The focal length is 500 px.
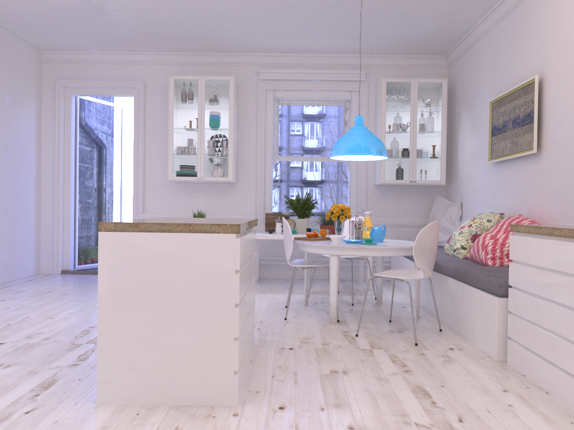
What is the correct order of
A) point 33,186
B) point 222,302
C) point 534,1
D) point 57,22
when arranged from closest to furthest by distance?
point 222,302
point 534,1
point 57,22
point 33,186

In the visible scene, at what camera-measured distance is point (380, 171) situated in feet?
20.1

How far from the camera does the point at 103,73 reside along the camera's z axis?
654 centimetres

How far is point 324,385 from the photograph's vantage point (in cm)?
258

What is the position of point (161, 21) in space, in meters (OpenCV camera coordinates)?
(-1.37, -2.11, 5.41)

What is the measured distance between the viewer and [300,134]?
668 cm

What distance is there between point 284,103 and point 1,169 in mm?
3517

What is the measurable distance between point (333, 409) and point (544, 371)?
1.16m

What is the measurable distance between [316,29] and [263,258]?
2.89m

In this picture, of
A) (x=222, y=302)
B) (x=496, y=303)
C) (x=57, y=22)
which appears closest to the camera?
(x=222, y=302)

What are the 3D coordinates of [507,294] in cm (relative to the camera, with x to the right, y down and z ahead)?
(135, 49, 306)

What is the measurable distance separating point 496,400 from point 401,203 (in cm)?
427

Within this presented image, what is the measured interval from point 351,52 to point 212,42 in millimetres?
1770

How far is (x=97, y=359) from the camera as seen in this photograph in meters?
2.29

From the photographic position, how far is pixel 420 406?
2328 millimetres

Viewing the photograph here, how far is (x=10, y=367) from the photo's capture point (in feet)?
9.15

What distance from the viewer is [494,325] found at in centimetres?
309

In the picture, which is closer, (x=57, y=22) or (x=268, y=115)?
(x=57, y=22)

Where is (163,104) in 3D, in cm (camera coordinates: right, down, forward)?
(-163, -146, 654)

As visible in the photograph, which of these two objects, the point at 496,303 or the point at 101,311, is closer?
the point at 101,311

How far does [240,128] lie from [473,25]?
3.02 m

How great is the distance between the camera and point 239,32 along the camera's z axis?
5.72m
